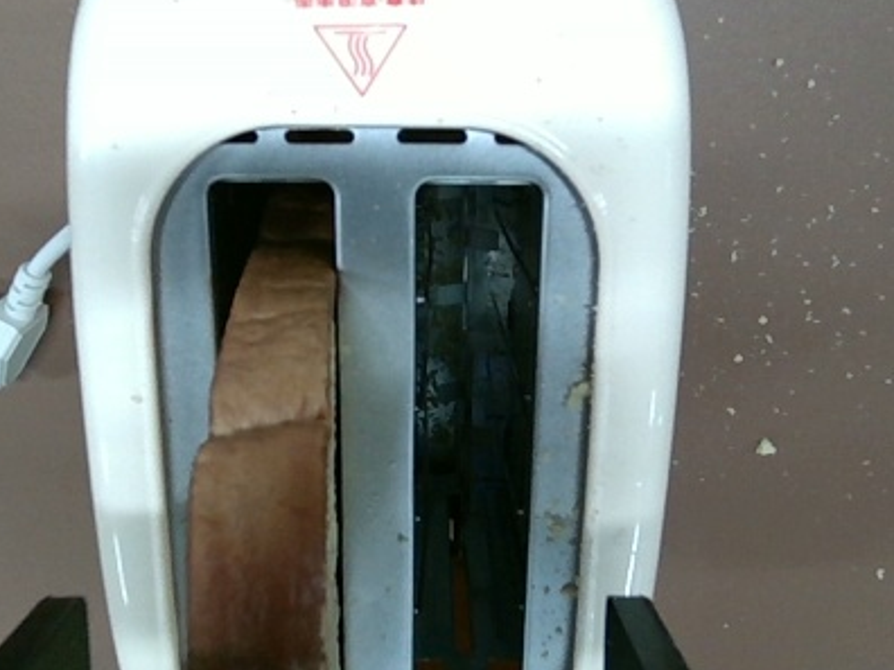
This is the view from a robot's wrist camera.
Question: Could you tell me the side and height adjustment to line the gripper up with the toasted bread slice near (269, 547)? Measure in mm.
Answer: Left: 8 millimeters, up: 30 millimeters

